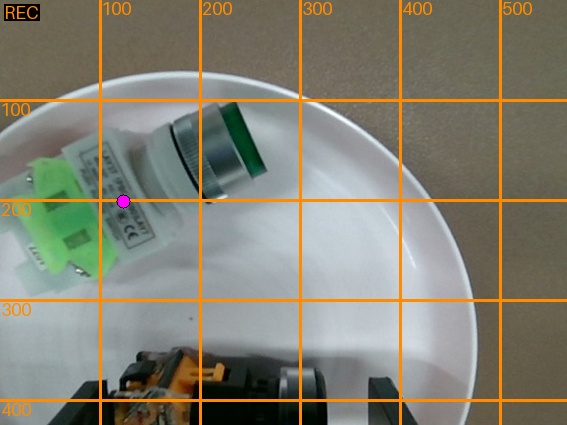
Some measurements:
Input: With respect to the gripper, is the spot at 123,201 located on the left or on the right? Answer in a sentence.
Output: With respect to the fingers, the spot at 123,201 is located on the left.
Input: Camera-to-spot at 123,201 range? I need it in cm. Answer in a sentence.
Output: The distance between the camera and the spot at 123,201 comes out to 12.1 cm.
